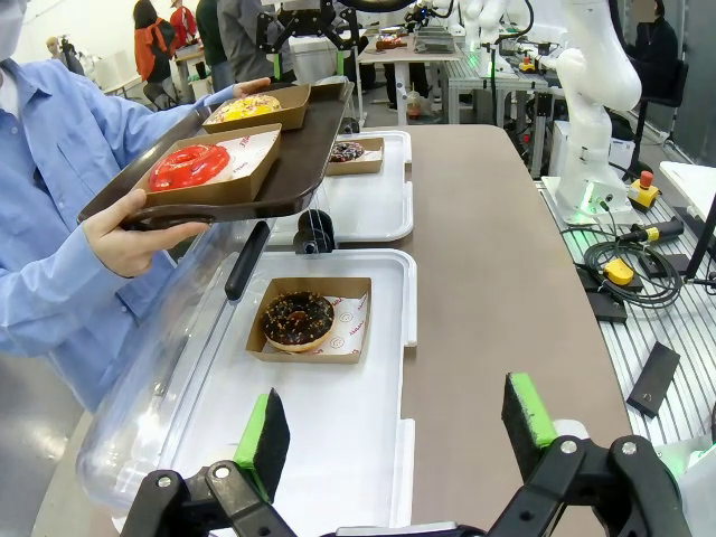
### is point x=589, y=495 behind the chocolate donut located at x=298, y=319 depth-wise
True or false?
False

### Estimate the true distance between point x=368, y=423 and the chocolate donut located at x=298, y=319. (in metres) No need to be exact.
About 0.16 m

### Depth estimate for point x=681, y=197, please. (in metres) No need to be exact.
About 2.27 m

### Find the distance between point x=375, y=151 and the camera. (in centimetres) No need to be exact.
About 90 cm

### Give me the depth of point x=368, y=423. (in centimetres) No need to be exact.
About 41 cm

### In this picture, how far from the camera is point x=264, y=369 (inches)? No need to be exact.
About 19 in

